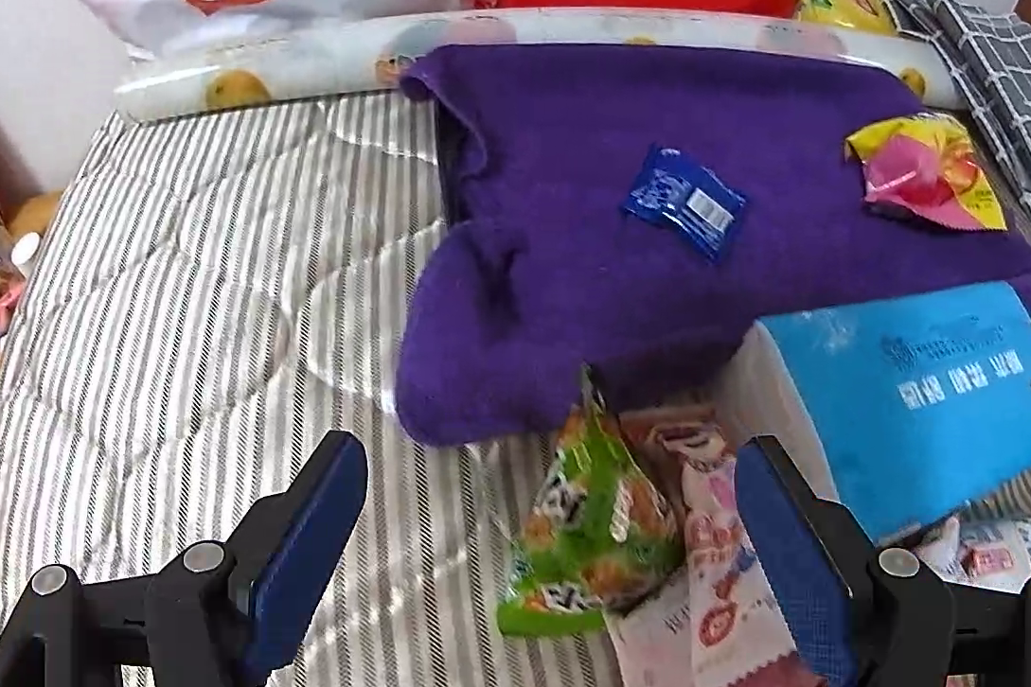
Query: Edge to edge, how wide is the small blue wrapper @ (682, 202)?
Result: About 5.4 centimetres
Query: Quick one: the green snack packet @ (587, 524) or the printed roll @ (312, 65), which is farther out from the camera?
Result: The printed roll
Query: Not the pixel distance, the real one: how far is the green snack packet @ (587, 524) from the purple towel @ (634, 250)?
Result: About 14.7 centimetres
Query: which is deeper the purple towel @ (634, 250) or the pale pink snack packet @ (715, 666)
Result: The purple towel
Query: Which is nearer to the camera, would you say: the blue tissue pack @ (918, 392) or the small blue wrapper @ (682, 202)?
Result: The blue tissue pack
Query: Range to the striped bed cover @ (180, 307)?
Result: About 23.0 centimetres
